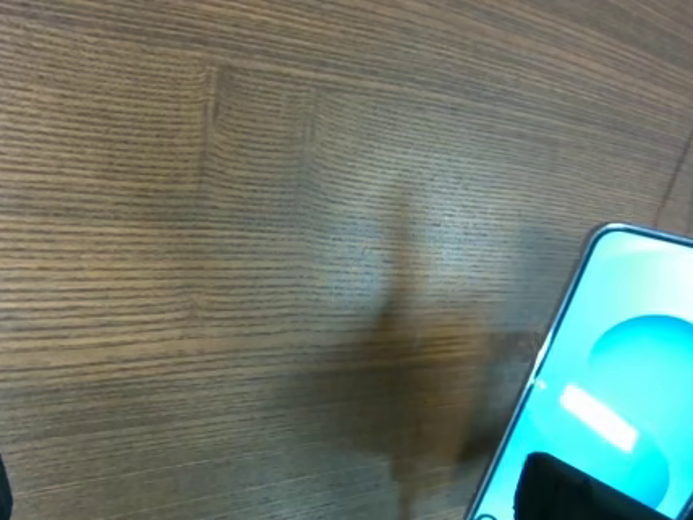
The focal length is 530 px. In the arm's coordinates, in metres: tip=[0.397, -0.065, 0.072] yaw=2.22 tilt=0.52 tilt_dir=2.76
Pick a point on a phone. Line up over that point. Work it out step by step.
Phone: at (659, 358)
Spot straight below the gripper: (149, 350)
Gap right in the image ~ 0.149 m
Gap up in the image ~ -0.001 m
Image right, in the arm's axes = (cos(yaw), sin(yaw)) = (cos(2.22), sin(2.22)) = (-0.605, 0.797)
Image up, in the arm's axes = (-sin(yaw), cos(yaw)) = (-0.797, -0.605)
Move = gap right * image right + gap up * image up = 0.149 * (-0.605, 0.797) + (-0.001) * (-0.797, -0.605) = (-0.089, 0.119) m
Goal = tip + move = (0.397, -0.065) + (-0.089, 0.119) = (0.308, 0.054) m
Distance to move = sqrt((-0.089)**2 + 0.119**2) = 0.149 m
Lined up to begin with (within 0.02 m)? 0.149 >= 0.02, so no
